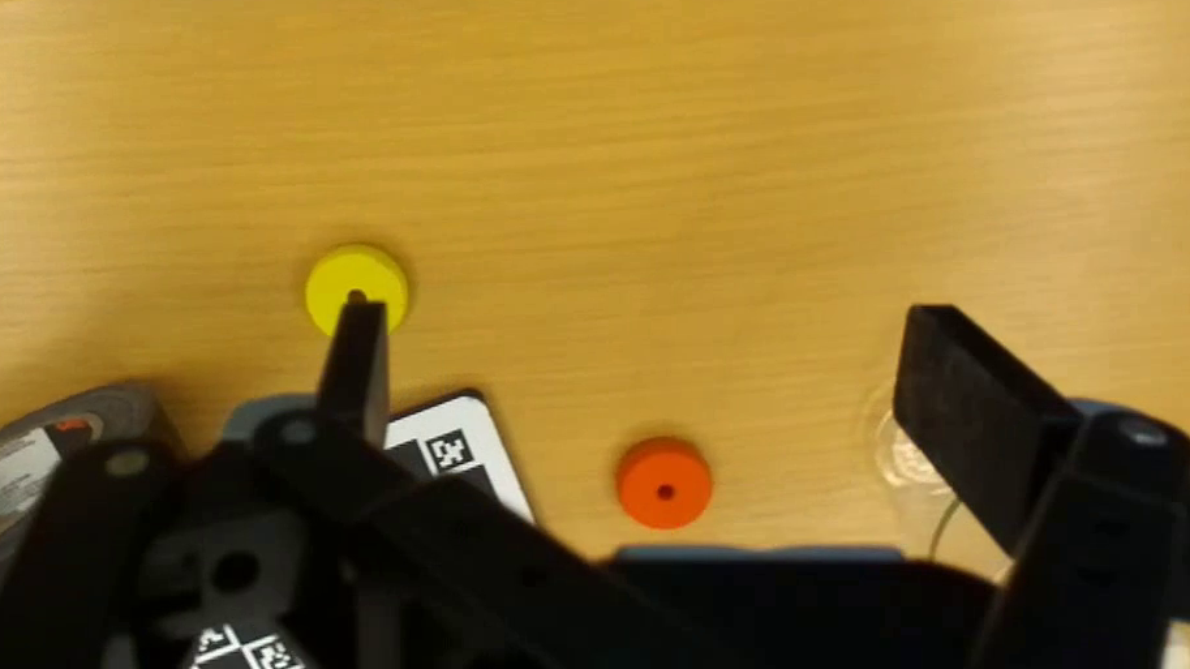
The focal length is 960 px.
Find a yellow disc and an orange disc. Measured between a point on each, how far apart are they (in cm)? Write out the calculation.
Yellow disc: pixel (361, 269), depth: about 34.5 cm
Orange disc: pixel (662, 468), depth: about 36.6 cm
Difference in the image plane: about 13.7 cm
Depth difference = 36.6 - 34.5 = 2.1 cm
Total distance = sqrt(difference in the image plane^2 + depth difference^2) = sqrt(13.7^2 + 2.1^2) = 13.9 cm
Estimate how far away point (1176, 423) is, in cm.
36.9
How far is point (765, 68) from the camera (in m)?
0.329
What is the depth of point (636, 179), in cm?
34.1
